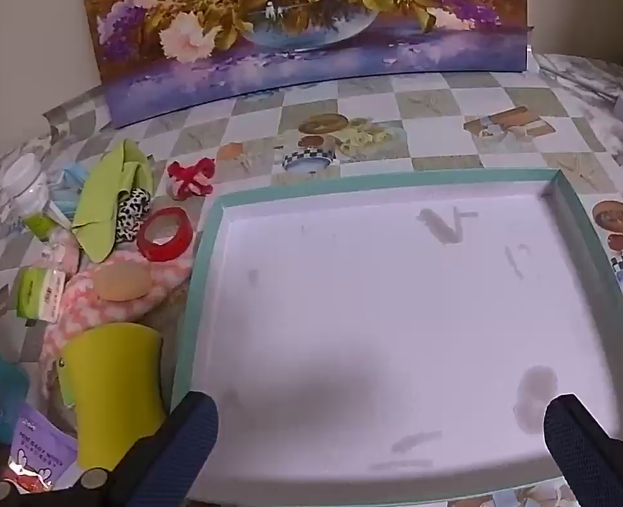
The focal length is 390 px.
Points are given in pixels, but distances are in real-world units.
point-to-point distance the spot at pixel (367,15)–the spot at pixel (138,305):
0.403 meters
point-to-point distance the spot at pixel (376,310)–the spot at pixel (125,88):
0.474 meters
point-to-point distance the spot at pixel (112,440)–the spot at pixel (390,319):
0.198 meters
